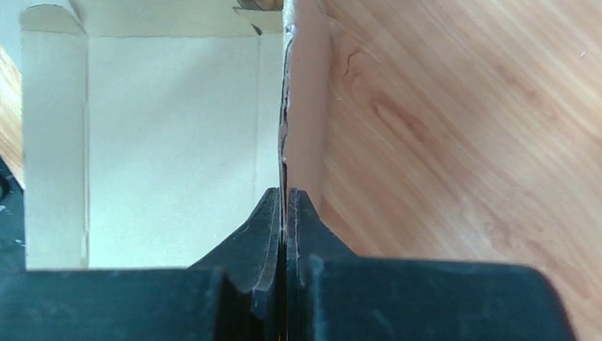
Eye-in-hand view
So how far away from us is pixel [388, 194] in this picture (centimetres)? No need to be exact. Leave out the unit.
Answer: 33
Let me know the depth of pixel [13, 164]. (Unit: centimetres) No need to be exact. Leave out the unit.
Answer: 44
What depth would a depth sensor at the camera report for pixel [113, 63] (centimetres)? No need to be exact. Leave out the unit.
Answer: 36
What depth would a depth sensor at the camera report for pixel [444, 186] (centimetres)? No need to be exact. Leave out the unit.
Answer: 31
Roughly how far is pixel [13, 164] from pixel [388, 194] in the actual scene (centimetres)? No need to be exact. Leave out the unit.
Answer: 42
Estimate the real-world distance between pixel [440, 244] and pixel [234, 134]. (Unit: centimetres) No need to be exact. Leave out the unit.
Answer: 19
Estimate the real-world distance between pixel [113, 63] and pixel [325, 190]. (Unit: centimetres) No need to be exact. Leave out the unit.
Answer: 23
